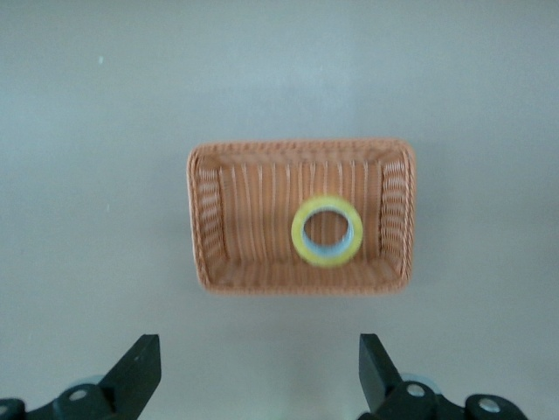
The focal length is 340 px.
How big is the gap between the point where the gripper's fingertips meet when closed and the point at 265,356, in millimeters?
519

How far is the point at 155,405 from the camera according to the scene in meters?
0.67

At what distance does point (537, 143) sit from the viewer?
542mm

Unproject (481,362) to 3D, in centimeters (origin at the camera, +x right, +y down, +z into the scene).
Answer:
(36.9, 27.5, 62.1)

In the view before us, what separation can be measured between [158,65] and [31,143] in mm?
264

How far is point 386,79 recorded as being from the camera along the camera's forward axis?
0.53 metres

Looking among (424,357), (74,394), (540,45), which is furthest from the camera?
(424,357)

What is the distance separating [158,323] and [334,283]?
1.128 ft

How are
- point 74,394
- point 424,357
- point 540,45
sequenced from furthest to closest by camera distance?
point 424,357, point 540,45, point 74,394

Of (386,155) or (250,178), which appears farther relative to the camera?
(250,178)

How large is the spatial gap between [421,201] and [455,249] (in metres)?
0.11

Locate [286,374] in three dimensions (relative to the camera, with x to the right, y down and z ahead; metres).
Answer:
(0.009, 0.308, 0.645)

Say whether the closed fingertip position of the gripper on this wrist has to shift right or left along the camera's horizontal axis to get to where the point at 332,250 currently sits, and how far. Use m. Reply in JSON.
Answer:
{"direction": "right", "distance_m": 0.092}

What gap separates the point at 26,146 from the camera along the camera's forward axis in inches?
22.94

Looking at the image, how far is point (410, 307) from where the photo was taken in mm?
607

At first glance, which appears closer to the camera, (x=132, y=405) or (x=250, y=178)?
(x=132, y=405)

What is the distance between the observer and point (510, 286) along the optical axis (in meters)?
0.59

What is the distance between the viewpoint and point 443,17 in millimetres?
513

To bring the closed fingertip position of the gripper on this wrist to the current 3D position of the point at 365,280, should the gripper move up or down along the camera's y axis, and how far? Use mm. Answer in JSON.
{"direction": "down", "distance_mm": 46}

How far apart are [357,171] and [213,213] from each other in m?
0.25

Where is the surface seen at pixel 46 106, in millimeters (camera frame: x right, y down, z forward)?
(-398, -182, 567)

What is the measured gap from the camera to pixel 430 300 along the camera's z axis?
602mm

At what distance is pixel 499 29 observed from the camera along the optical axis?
0.51 metres

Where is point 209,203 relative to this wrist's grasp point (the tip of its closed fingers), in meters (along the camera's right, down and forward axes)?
(-0.108, -0.079, 0.386)

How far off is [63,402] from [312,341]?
0.57m

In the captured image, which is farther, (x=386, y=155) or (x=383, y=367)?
(x=386, y=155)

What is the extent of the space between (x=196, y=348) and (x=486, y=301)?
539mm
